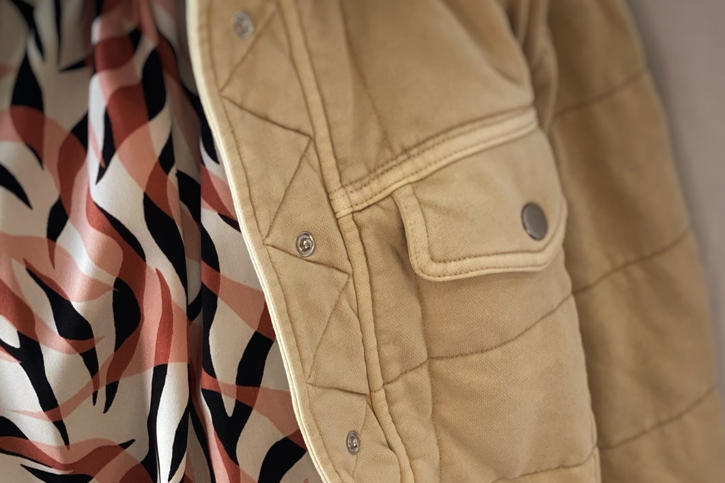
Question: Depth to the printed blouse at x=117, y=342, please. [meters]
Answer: The depth is 0.852 meters.

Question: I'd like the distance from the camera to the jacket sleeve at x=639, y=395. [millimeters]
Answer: It's 973 millimeters away.

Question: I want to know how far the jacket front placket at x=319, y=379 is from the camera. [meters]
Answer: Looks like 0.831 meters.

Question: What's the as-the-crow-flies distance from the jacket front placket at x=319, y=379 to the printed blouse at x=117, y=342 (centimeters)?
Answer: My estimate is 11.3 centimeters.

